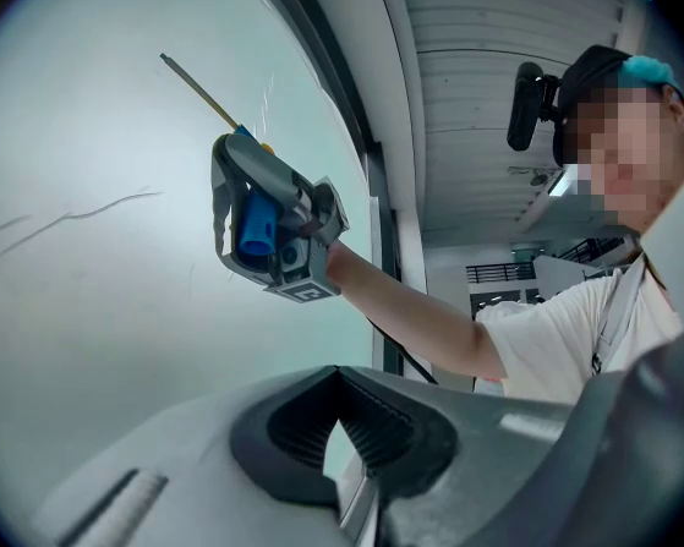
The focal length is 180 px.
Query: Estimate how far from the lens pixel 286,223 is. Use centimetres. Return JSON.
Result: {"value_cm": 17.9}
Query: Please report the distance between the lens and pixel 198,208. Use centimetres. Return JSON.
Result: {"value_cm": 15.0}
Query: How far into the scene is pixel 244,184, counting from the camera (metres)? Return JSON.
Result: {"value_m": 0.137}
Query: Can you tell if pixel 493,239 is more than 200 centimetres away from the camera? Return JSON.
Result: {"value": true}
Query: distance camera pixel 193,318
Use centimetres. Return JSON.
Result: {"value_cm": 14.1}
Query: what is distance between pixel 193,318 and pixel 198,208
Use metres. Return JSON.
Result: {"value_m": 0.109}
